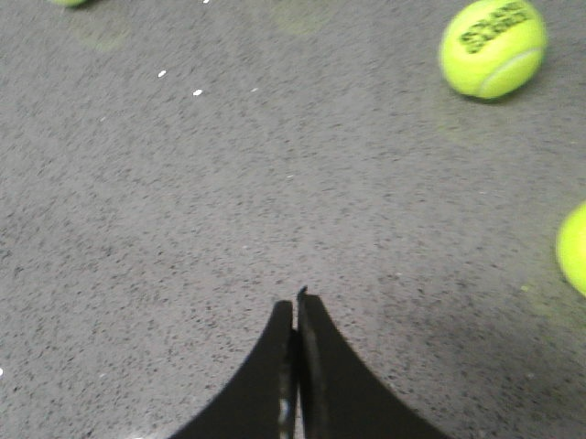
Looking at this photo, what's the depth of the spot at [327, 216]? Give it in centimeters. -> Measured from the camera, the spot at [327, 216] is 33.4 centimeters away.
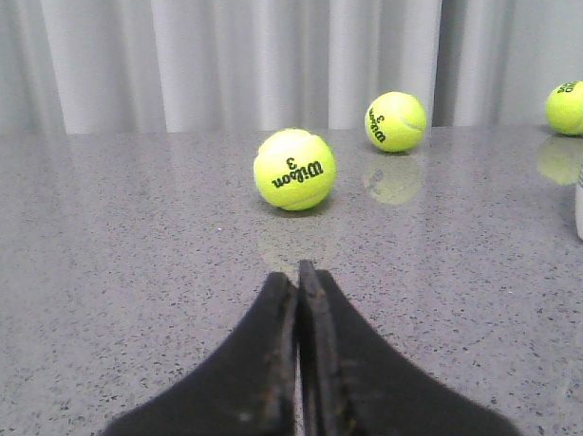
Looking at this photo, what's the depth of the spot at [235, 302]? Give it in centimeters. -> Measured from the camera, the spot at [235, 302] is 27.6 centimeters away.
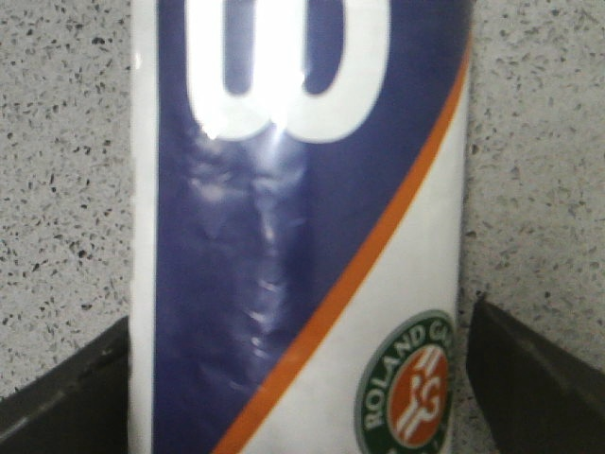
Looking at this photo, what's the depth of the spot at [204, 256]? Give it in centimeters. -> Measured from the camera, the spot at [204, 256] is 7.6 centimeters away.
